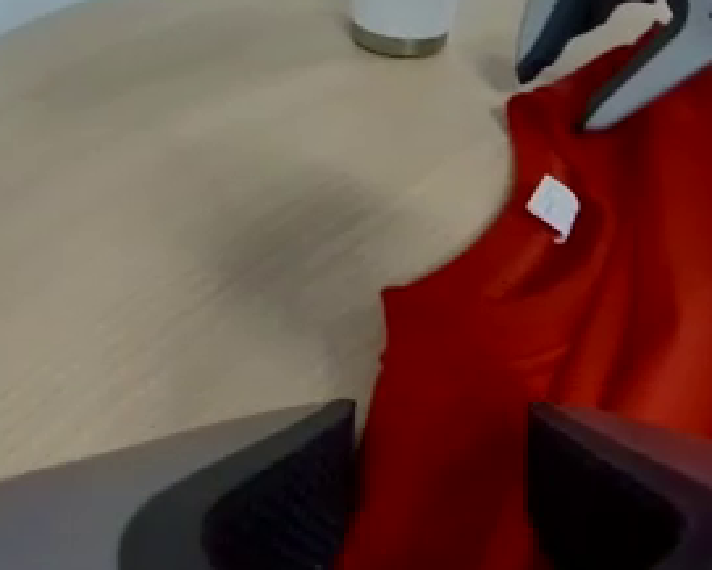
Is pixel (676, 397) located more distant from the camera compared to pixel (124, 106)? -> Nope
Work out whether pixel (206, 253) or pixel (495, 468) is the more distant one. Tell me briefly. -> Pixel (206, 253) is further.
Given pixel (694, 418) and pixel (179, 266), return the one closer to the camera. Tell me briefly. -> It looks like pixel (694, 418) is nearer.
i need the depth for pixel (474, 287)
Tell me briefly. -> That's 0.127 meters.
